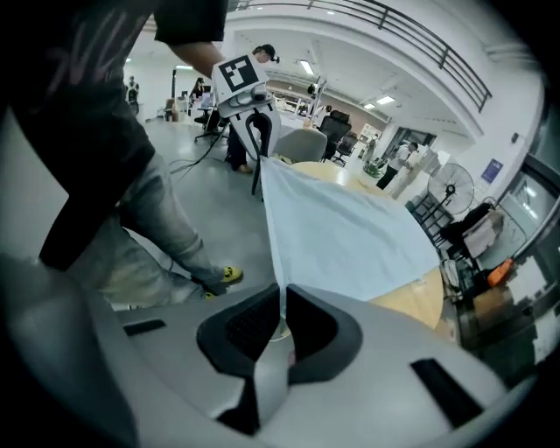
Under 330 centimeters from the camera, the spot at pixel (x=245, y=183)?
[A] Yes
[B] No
A
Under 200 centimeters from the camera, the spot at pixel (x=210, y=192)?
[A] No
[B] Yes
B
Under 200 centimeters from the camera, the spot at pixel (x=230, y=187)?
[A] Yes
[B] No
A
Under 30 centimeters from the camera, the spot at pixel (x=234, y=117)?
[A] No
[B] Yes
B
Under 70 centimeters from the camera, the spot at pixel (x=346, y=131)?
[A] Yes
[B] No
B
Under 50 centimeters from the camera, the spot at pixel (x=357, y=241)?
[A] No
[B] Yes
B
